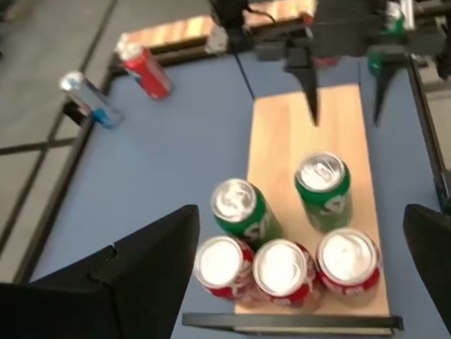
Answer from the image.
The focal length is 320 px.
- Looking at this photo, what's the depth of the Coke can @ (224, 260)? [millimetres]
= 334
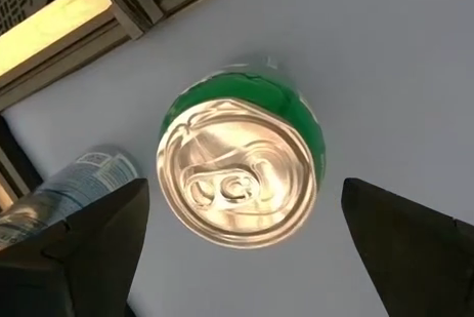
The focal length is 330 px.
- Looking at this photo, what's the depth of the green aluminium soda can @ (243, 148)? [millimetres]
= 103
